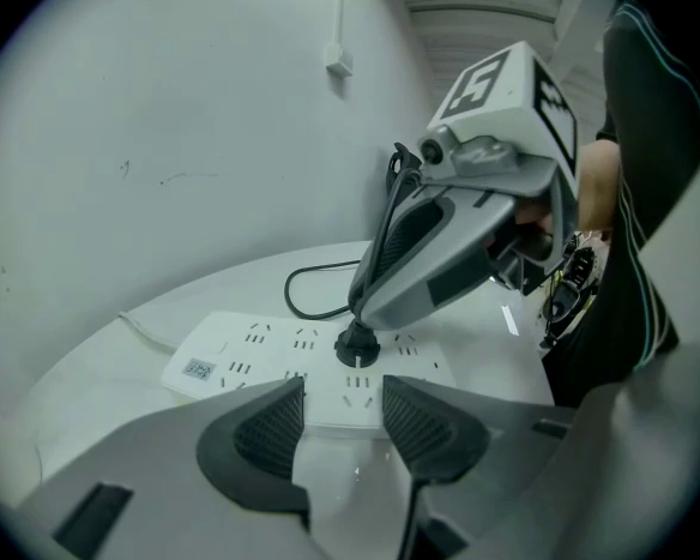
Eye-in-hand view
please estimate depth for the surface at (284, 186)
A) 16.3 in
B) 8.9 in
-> A) 16.3 in
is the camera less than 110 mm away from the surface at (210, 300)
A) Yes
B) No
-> B) No
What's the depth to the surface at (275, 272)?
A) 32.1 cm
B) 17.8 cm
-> A) 32.1 cm
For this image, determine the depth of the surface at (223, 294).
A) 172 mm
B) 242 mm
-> B) 242 mm
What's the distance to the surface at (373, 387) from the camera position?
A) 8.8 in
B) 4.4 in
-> B) 4.4 in
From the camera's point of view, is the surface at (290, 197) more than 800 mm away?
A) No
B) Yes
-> A) No
